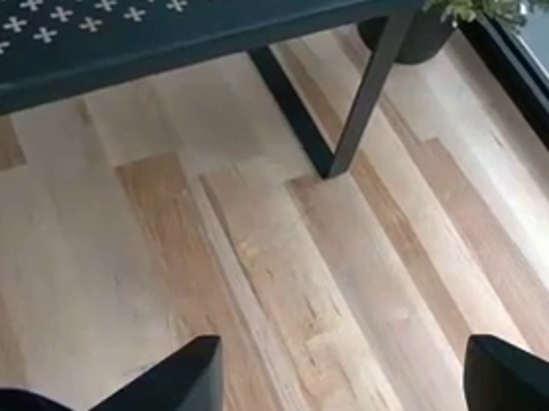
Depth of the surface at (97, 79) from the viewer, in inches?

Approximately 8.9 inches.

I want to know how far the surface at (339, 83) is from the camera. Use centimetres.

Approximately 43.8 centimetres.

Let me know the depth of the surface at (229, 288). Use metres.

Approximately 0.352 metres.

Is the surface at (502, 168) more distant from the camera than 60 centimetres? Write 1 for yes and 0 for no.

0

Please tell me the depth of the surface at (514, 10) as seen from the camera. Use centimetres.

Approximately 32.9 centimetres.

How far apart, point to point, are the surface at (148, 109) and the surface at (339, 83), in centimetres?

Approximately 12.9 centimetres.

